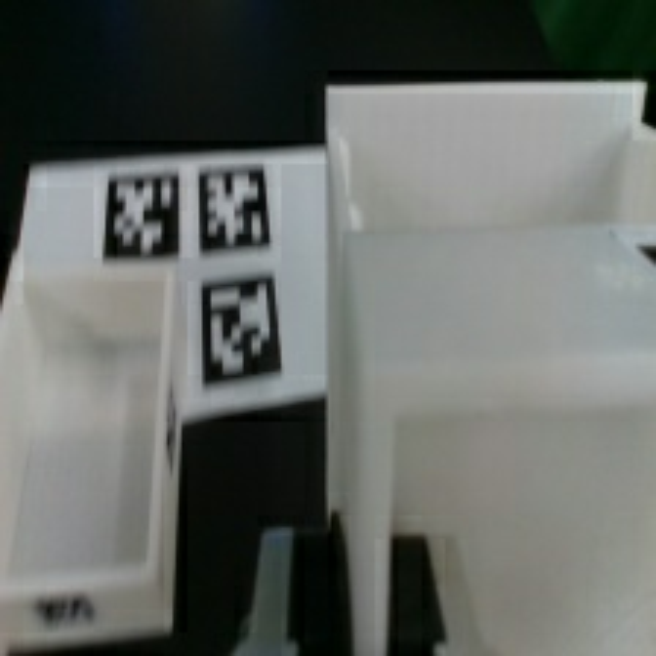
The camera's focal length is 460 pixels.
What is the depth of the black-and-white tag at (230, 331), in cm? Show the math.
Actual size ≈ 4.7 cm
Edges: (202, 334), (275, 327)
Size in the image = √((275 − 202)² + (334 − 327)²) = 73 px
Distance from the camera = focal length × actual size ÷ size in the image = 460 × 4.7 ÷ 73 = 29.6 cm
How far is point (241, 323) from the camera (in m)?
0.303
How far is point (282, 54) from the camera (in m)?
0.429
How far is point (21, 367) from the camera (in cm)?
27.0
